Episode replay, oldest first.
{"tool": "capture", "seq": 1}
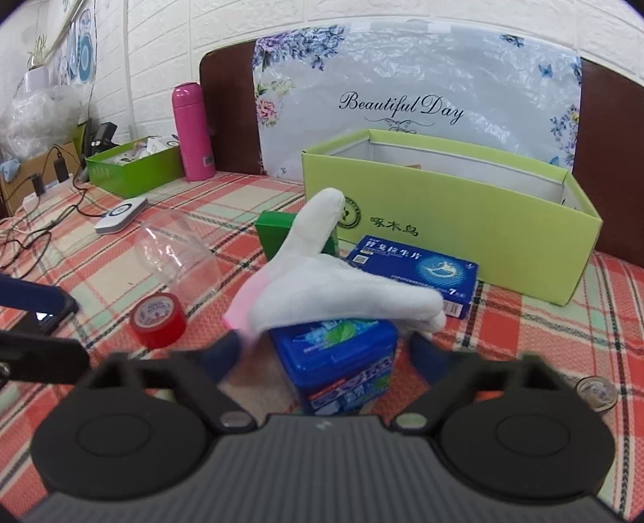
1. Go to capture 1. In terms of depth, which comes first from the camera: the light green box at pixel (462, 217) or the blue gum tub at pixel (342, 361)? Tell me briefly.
the blue gum tub
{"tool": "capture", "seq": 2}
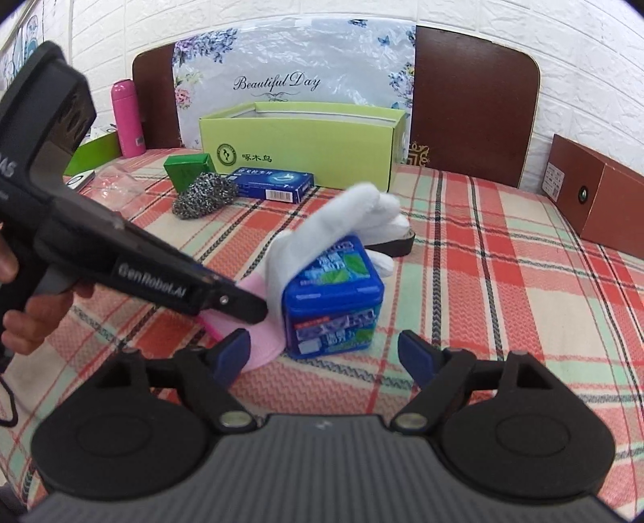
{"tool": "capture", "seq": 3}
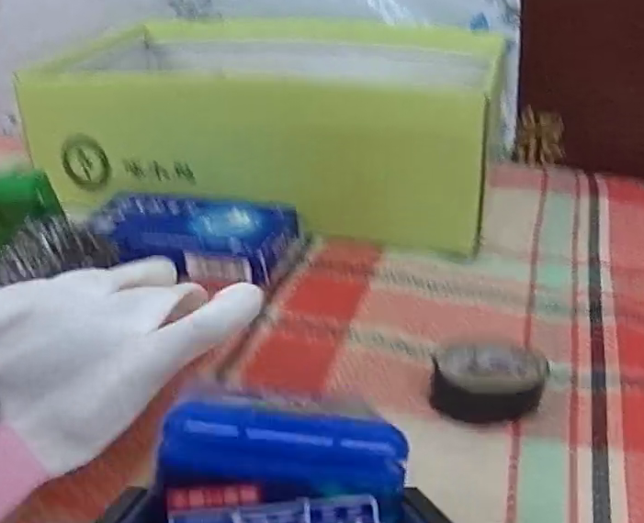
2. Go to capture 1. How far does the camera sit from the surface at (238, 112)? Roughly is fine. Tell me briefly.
The depth is 48 cm.
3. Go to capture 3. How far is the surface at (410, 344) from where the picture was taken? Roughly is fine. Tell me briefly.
The camera is 29 cm from the surface at (410, 344).
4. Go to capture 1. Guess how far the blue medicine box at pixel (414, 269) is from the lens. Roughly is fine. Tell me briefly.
Maybe 23 cm.
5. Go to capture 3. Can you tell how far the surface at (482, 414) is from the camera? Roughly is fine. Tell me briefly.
Roughly 25 cm.
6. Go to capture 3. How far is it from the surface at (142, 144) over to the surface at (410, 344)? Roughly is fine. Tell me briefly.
Approximately 19 cm.
